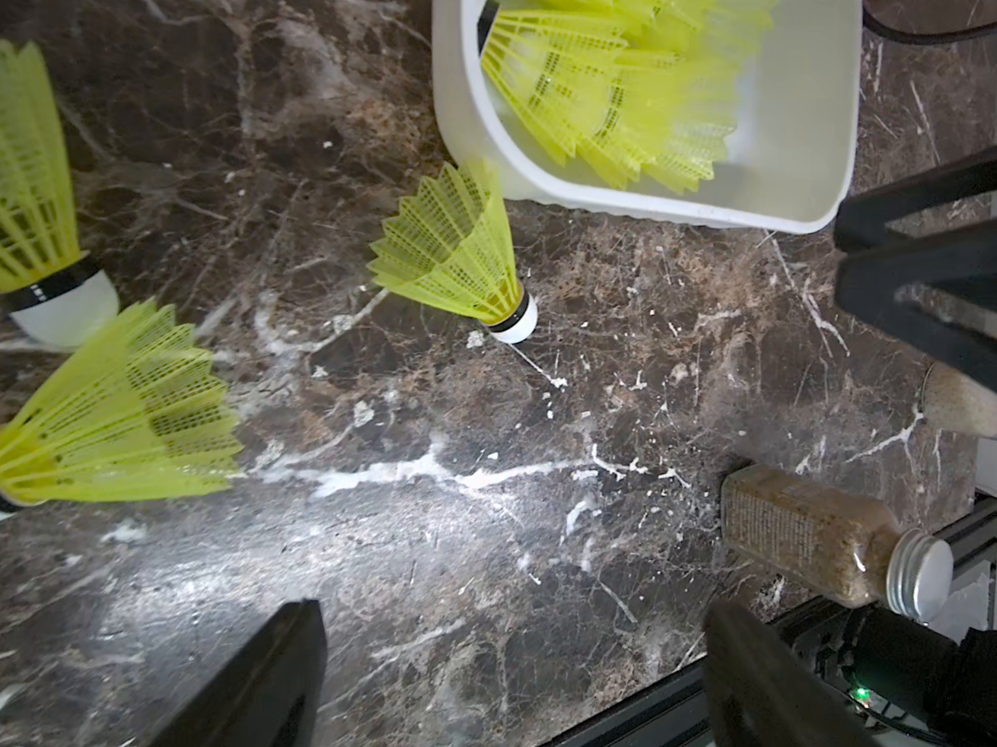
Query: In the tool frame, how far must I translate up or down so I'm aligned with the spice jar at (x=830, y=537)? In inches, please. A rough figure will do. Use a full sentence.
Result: The up/down move of the end effector in its own frame that lines it up with the spice jar at (x=830, y=537) is 5 in down.
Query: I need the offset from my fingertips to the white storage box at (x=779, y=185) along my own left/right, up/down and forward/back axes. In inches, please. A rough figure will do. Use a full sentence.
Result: To bring the fingertips to the white storage box at (x=779, y=185), the gripper must move 7 in to the right, 1 in up and 10 in forward.
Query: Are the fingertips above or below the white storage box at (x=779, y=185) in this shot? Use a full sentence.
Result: The fingertips appear below the white storage box at (x=779, y=185) in the shot.
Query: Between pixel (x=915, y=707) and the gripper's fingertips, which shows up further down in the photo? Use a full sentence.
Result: Pixel (x=915, y=707) is further down in the photo.
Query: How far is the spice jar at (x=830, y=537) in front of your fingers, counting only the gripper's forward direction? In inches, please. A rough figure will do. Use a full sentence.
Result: The spice jar at (x=830, y=537) lies ahead of the gripper tips, along the gripper axis, by 6 in.
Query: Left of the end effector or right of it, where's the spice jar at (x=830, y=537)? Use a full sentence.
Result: To grasp the spice jar at (x=830, y=537), the jaws have to slide right.
